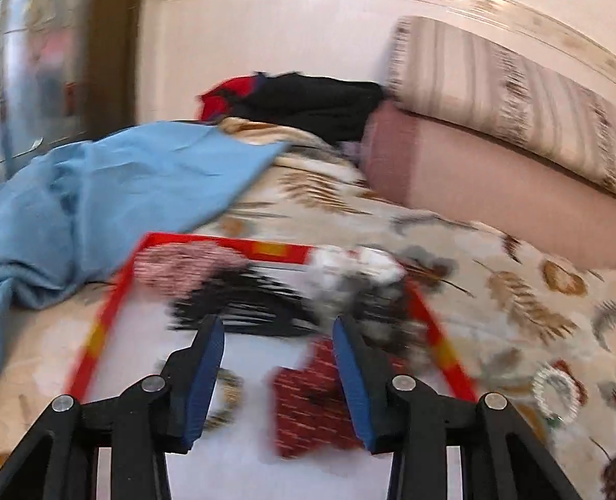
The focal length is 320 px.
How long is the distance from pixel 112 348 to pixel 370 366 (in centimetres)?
19.4

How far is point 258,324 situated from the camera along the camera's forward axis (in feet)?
0.762

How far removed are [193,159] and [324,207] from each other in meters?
0.257

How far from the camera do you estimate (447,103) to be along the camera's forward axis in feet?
1.676

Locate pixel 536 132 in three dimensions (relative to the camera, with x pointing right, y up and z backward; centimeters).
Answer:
(45.3, 22.2, -46.4)

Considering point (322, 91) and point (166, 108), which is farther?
point (166, 108)

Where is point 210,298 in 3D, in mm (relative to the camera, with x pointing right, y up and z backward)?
(-69, -35, -217)

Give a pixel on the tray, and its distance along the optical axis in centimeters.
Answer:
[100,334], 18.1 centimeters

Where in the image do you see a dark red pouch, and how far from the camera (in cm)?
(315,406), 16.1 cm

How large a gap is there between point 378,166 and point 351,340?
595 millimetres

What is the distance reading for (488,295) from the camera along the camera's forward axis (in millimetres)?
355

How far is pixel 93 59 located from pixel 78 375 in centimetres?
105.1

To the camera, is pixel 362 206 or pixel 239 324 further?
pixel 362 206

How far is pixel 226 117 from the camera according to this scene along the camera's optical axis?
689mm

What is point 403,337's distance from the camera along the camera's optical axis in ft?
0.720

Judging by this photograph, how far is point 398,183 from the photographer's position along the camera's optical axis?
2.034 feet

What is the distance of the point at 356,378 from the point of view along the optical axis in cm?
8.3

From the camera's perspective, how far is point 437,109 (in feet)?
1.746
